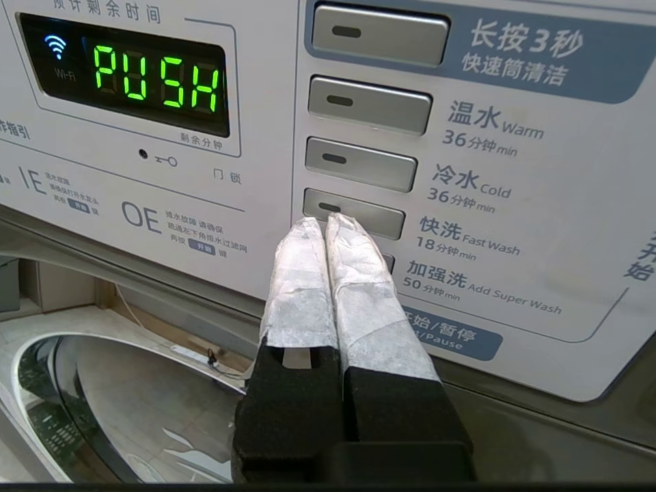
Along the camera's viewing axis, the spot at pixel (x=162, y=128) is 0.137 m out.
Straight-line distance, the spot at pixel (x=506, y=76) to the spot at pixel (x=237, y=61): 0.068 m.
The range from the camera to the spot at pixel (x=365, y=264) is 0.110 m.
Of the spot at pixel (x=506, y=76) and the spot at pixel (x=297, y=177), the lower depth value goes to the spot at pixel (x=506, y=76).
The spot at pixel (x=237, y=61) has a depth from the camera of 0.119 m.
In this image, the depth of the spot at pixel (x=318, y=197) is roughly 0.136 m.
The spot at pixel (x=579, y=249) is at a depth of 0.120 m.
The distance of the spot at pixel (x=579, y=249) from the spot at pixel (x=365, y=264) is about 0.057 m.
